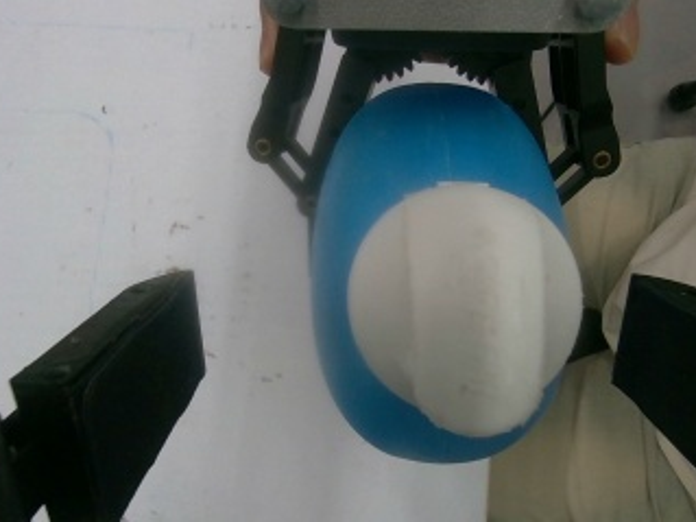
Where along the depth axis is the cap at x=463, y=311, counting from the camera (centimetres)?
5.5 centimetres
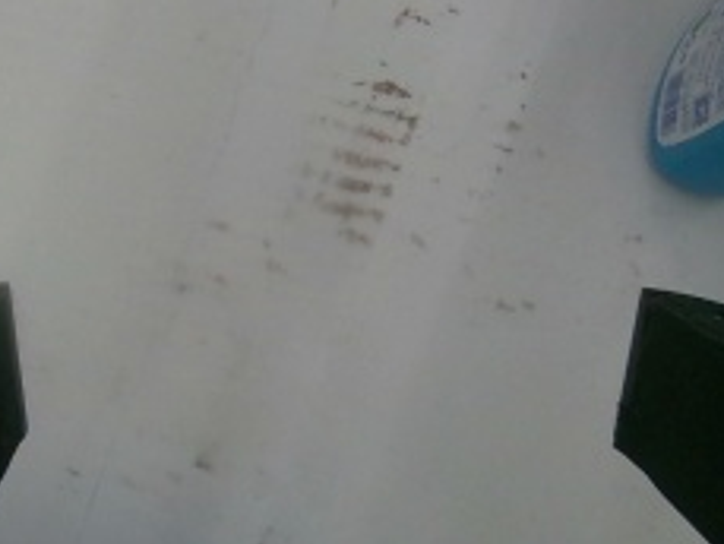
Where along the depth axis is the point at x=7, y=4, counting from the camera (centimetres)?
28.8 centimetres
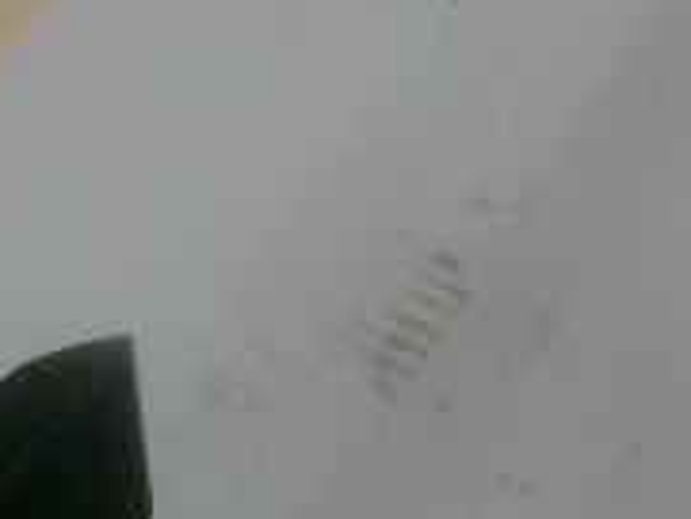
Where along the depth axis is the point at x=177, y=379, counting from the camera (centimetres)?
38.5 centimetres
